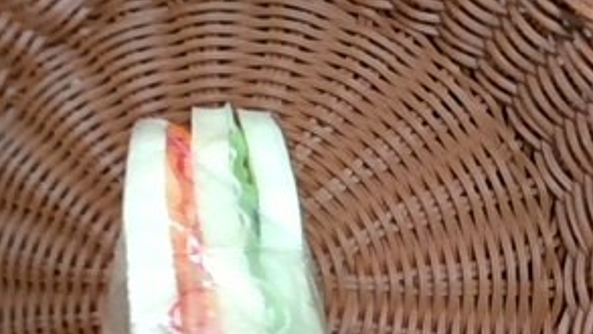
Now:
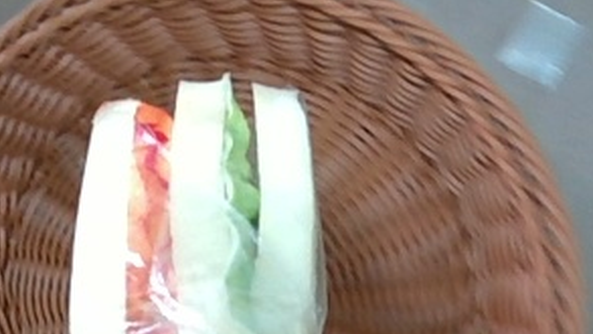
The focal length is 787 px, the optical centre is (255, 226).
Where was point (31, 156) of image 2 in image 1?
[7, 65]
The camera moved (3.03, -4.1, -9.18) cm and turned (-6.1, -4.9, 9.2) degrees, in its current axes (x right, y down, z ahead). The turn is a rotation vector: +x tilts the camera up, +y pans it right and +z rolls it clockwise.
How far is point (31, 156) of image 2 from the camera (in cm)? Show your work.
Same point in image 1: (7, 65)
Lens distortion: small
With the camera's turn undone = (7, 65) rotated by (6.1, 4.9, -9.2) degrees = (45, 18)
Parallax in y = 18 - 156 = -138 px
Pixels from centre = 18 - 226 = -208 px
Depth = (focal length * move down - pixels from centre * move ahead) / parallax = (787 * (-4.1) - (-208) * (-9.18)) / (-138) = (-3226.7 - 1909.44) / (-138) = -5136.14 / (-138) = 37.2 cm
